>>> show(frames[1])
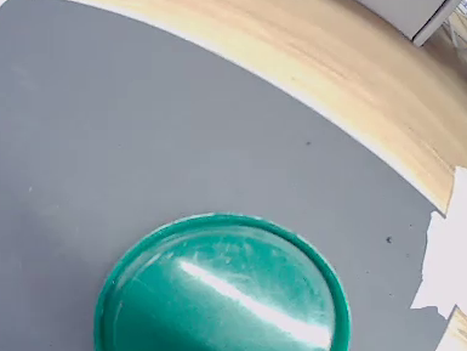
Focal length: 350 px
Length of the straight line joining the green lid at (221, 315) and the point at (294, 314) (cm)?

2.4 cm

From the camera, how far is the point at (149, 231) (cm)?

11.0 cm

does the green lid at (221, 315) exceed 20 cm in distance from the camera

No

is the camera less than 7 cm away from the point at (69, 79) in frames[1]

No

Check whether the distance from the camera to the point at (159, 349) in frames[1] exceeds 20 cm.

No

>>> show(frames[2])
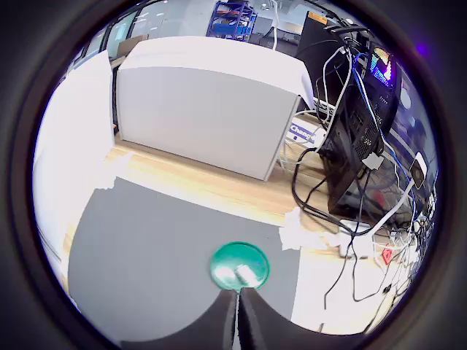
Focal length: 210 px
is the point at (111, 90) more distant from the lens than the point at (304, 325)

Yes

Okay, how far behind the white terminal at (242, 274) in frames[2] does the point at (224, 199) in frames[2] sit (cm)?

9.6 cm

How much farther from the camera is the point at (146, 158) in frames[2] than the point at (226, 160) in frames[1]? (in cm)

26.4 cm

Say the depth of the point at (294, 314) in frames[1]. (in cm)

10.3 cm

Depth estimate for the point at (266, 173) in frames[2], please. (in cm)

38.4 cm

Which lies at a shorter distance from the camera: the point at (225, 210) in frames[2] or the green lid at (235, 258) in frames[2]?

The green lid at (235, 258) in frames[2]

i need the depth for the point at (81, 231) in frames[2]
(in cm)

23.5 cm

